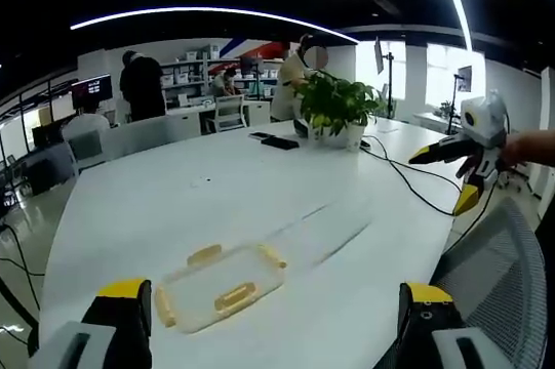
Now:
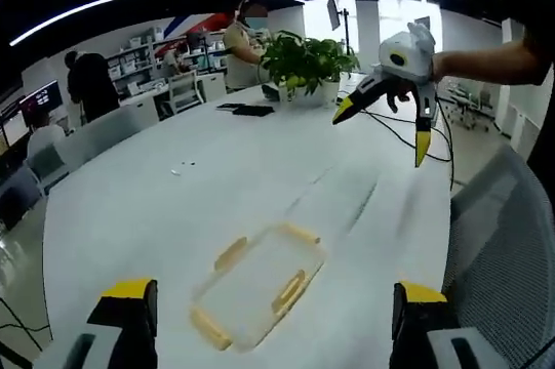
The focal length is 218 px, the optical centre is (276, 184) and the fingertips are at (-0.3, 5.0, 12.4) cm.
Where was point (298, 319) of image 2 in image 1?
[237, 323]
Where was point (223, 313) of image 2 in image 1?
[181, 299]
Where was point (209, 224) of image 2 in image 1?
[201, 231]
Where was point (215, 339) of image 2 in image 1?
[164, 316]
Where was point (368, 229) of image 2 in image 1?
[338, 265]
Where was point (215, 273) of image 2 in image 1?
[188, 267]
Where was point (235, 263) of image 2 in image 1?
[207, 265]
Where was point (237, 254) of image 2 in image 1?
[211, 258]
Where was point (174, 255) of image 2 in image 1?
[164, 248]
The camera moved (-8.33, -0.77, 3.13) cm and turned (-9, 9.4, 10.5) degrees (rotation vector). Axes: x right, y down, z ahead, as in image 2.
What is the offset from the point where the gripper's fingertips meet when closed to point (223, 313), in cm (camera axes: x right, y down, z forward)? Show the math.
Match in image 1: (181, 299)
Lens distortion: too large to triangulate
Estimated depth: about 22.6 cm
Right of the camera: about -6.5 cm
Down from the camera: about 15.8 cm
From the fingertips = (right, down, depth) - fingertips = (-6.5, 15.8, 22.6) - (-0.3, 5.0, 12.4) = (-6.2, 10.8, 10.2) cm
Between the fingers? no
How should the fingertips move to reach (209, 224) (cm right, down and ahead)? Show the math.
Match in image 1: (201, 231)
Lens distortion: small
Corrected for the turn = (201, 231) rotated by (9, -9.4, -10.5) degrees = (168, 215)
Disparity in x = 168 - 209 = -41 px
Pixels from centre = 168 - 276 = -108 px
Depth = (focal length * move right - pixels from centre * move ahead) / disparity = (218 * (-8.33) - (-108) * 3.13) / (-41) = (-1815.94 - (-338.04)) / (-41) = -1477.9 / (-41) = 36.0 cm
Right of the camera: about -11.7 cm
Down from the camera: about 7.1 cm
From the fingertips = (right, down, depth) - fingertips = (-11.7, 7.1, 36.0) - (-0.3, 5.0, 12.4) = (-11.4, 2.1, 23.6) cm
Between the fingers? no
